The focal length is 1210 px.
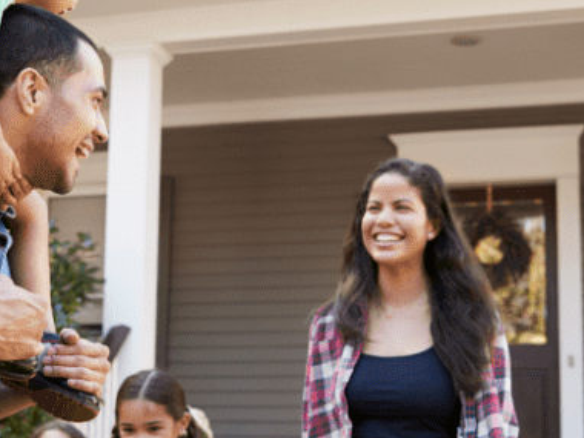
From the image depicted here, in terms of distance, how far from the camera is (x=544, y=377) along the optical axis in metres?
8.71

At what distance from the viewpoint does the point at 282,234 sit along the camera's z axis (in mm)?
9294

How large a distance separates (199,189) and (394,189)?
650cm

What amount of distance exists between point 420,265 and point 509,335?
239 inches

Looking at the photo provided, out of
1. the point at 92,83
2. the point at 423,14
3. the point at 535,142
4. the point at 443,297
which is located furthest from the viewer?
the point at 535,142

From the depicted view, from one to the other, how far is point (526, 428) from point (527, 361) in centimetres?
47

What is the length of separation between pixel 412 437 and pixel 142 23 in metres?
4.94

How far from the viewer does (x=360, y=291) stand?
3.06 meters

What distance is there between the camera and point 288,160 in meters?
9.35

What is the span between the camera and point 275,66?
28.5 ft

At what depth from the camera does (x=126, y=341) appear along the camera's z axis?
22.0ft

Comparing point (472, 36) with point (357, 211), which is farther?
point (472, 36)

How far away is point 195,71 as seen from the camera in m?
8.72

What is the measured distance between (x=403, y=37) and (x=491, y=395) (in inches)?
212

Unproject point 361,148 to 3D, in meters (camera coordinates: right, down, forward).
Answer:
(0.52, -0.53, 9.25)

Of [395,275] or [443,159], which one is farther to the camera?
[443,159]

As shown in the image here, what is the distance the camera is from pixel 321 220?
9.24 metres

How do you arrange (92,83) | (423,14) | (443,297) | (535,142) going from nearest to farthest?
(92,83), (443,297), (423,14), (535,142)

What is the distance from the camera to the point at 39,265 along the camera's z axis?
177 cm

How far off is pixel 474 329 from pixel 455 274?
0.63 ft

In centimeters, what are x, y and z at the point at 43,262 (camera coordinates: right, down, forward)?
(-37, 6, 178)

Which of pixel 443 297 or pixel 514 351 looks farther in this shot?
pixel 514 351

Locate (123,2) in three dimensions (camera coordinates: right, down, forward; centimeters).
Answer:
(-100, -128, 724)
